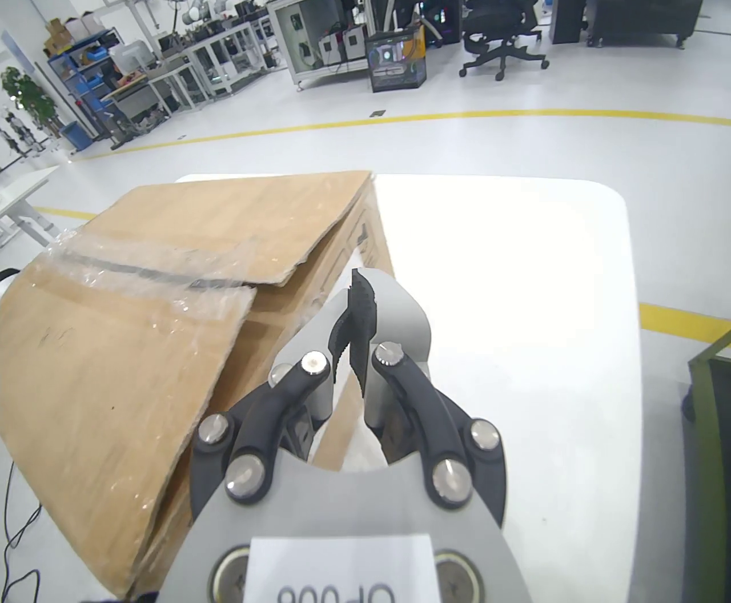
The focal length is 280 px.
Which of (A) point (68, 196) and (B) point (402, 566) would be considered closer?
(B) point (402, 566)

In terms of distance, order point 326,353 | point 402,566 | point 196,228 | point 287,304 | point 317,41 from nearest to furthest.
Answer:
point 402,566
point 326,353
point 287,304
point 196,228
point 317,41

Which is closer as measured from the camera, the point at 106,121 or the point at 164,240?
the point at 164,240

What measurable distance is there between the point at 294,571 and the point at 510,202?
420mm

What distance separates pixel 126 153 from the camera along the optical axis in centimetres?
344.1

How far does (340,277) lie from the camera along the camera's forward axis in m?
0.170

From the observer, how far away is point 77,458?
0.375 ft

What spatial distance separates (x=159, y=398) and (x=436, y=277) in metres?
0.281

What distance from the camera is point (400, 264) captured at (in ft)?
1.154

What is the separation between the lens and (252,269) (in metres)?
0.148

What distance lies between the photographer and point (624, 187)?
1.105 meters

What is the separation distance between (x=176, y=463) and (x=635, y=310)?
14.26 inches

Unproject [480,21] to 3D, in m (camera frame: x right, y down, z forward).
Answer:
(0.921, -2.023, 1.890)

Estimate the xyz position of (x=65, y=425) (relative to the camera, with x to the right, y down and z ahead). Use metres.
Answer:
(-0.149, 0.069, 0.127)

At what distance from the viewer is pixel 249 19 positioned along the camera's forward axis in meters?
3.592

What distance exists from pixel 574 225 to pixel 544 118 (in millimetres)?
1800

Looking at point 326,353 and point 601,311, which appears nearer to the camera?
point 326,353

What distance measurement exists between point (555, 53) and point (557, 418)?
3227 millimetres

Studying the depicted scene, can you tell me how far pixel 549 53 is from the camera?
212.9 centimetres

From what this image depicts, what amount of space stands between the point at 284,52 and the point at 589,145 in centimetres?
314.4

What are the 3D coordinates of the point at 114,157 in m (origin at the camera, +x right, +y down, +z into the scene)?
(-3.297, -1.803, 3.488)

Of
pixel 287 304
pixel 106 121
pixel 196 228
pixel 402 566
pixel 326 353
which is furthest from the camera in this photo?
pixel 106 121

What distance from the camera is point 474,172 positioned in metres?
1.420
